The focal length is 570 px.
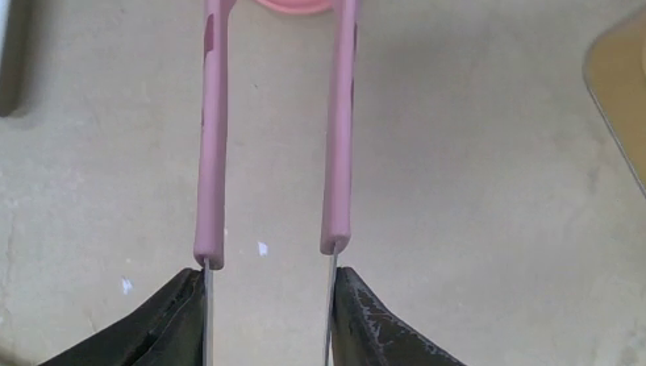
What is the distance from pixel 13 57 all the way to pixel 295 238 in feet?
0.522

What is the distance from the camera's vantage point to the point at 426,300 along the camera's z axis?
31.0 centimetres

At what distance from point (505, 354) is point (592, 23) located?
0.620ft

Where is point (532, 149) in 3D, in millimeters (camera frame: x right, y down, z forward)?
(114, -18, 312)

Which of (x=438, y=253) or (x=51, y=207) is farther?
(x=438, y=253)

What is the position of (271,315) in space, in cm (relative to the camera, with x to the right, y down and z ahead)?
(-2.7, 6.9, 29.6)

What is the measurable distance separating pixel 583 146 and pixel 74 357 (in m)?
0.299

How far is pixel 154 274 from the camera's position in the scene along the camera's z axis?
0.932 ft

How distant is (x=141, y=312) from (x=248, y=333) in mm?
197

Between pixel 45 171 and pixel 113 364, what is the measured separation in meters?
0.220

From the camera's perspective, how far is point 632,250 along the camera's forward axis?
32.9 cm

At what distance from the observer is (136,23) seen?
0.890ft

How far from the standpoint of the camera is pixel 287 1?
28.0 centimetres

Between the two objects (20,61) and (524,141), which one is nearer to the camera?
(20,61)

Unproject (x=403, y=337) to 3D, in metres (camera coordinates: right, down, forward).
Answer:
(0.014, 0.026, 0.097)

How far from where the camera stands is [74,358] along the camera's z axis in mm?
83

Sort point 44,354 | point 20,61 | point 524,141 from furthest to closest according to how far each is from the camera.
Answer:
point 524,141, point 44,354, point 20,61

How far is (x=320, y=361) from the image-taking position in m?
0.303

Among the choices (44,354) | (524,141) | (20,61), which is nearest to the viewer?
(20,61)

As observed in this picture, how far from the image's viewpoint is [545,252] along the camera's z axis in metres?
0.320

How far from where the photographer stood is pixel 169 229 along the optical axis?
28.3 centimetres

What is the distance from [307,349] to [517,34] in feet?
0.661

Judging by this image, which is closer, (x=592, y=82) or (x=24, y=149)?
(x=24, y=149)
